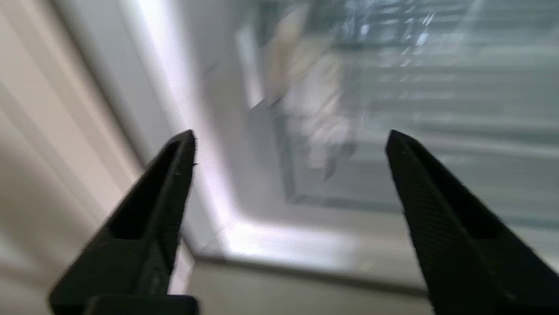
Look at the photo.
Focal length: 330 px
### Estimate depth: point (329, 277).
24.3cm

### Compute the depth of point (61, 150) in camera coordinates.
23.5cm

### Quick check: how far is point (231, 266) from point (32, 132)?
17.5cm

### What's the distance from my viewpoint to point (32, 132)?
22.5cm

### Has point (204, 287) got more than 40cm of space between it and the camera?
no

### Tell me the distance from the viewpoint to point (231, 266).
25.6cm

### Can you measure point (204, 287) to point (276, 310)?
5.9cm

